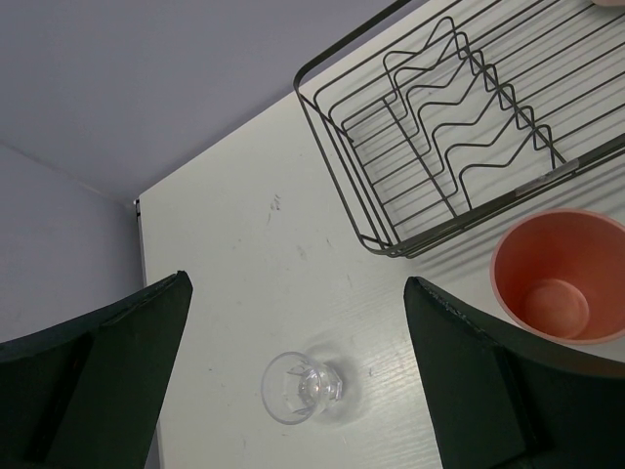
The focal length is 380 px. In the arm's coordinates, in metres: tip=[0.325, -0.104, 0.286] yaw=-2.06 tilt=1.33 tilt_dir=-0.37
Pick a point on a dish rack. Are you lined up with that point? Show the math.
Dish rack: at (482, 103)
Where the gripper would land if it went straight down: (426, 359)
Offset right in the image ≈ 0.097 m
Offset up in the image ≈ 0.280 m
Image right, in the arm's axes = (cos(yaw), sin(yaw)) = (cos(-2.06), sin(-2.06)) = (-0.470, -0.883)
Image up, in the arm's axes = (-sin(yaw), cos(yaw)) = (0.883, -0.470)
Move = offset right × image right + offset up × image up = 0.097 × (-0.470, -0.883) + 0.280 × (0.883, -0.470) = (0.202, -0.217) m
New position = tip + move = (0.325, -0.104) + (0.202, -0.217) = (0.527, -0.321) m
Distance to move = √(0.202² + (-0.217)²) = 0.296 m
Lined up (within 0.02 m)? 0.296 ≥ 0.02, so no
